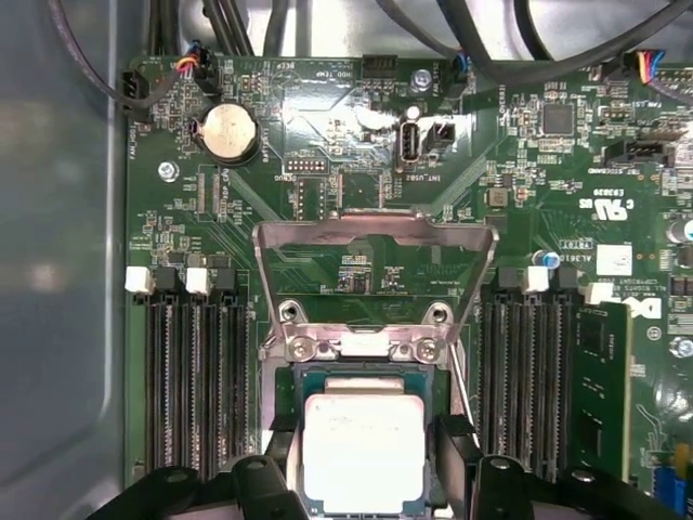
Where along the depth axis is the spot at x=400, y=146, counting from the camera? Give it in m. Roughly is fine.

Roughly 0.15 m.

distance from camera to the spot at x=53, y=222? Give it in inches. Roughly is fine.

About 5 in.

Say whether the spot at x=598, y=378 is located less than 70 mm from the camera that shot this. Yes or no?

No.

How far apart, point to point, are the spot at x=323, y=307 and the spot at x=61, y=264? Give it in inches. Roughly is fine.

About 3 in.

